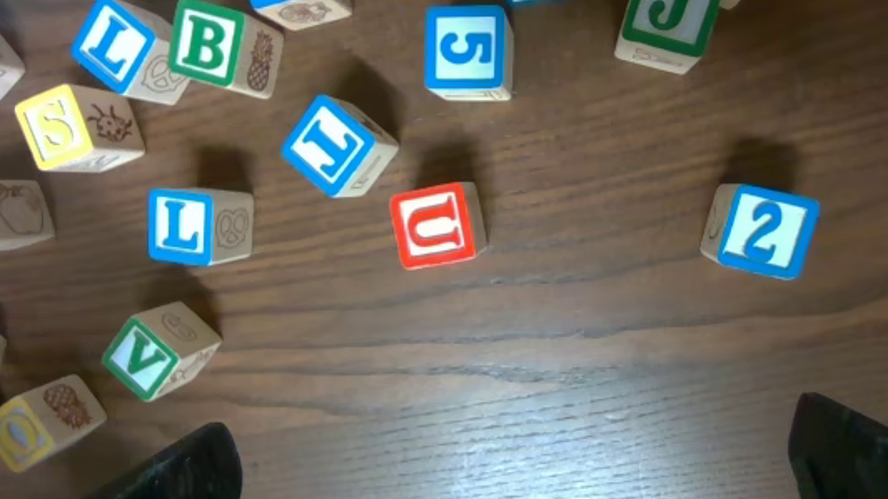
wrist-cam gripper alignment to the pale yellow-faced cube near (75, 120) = Left by 18.1 centimetres, up by 3.1 centimetres.
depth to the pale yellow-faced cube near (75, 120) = 22.8 centimetres.
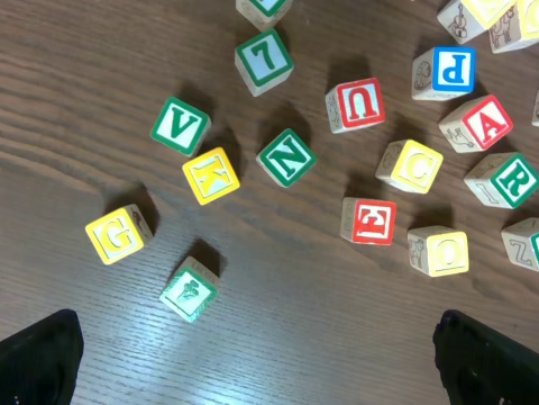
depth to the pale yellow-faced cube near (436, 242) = 25.8 centimetres.
